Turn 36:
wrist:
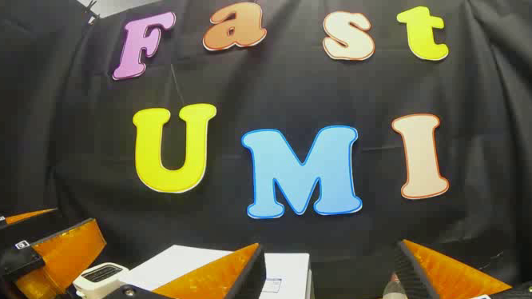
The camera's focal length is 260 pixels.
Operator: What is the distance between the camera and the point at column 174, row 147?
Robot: ~0.809 m
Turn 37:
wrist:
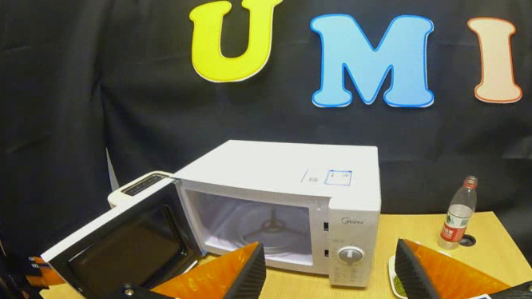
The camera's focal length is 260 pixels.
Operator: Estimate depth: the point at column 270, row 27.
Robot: ~0.668 m
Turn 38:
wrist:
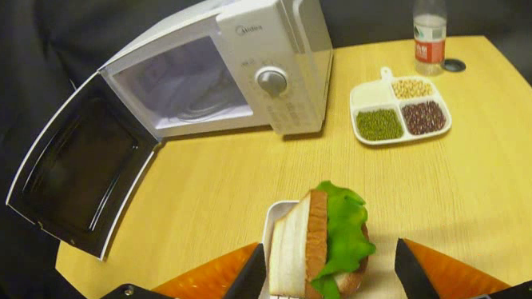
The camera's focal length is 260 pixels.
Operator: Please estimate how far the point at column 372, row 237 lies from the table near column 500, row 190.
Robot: ~0.182 m
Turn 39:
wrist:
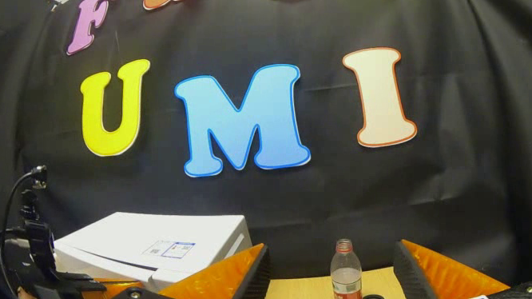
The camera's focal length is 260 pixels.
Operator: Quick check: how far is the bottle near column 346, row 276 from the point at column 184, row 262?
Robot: ~0.293 m
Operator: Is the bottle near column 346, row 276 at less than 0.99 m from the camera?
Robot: yes
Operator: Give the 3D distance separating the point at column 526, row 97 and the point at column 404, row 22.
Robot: ~0.448 m
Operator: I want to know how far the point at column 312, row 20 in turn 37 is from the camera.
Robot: ~0.631 m
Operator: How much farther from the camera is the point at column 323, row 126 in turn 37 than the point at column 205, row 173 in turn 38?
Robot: 0.238 m
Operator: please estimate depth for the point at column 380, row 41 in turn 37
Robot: ~0.590 m
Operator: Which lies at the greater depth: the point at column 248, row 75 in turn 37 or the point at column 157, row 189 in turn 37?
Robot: the point at column 248, row 75 in turn 37
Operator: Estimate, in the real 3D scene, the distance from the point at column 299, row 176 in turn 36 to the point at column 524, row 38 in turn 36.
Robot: ~0.989 m
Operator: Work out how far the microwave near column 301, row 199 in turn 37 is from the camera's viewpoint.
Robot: ~0.418 m
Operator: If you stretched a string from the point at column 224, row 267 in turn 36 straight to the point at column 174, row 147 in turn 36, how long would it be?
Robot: ~0.745 m
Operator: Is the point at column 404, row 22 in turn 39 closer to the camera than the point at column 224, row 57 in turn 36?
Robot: yes
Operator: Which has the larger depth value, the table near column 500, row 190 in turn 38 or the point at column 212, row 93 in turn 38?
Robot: the point at column 212, row 93 in turn 38
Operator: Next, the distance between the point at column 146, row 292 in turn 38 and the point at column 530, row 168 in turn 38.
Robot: ~0.419 m
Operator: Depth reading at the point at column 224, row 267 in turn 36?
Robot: ~0.122 m
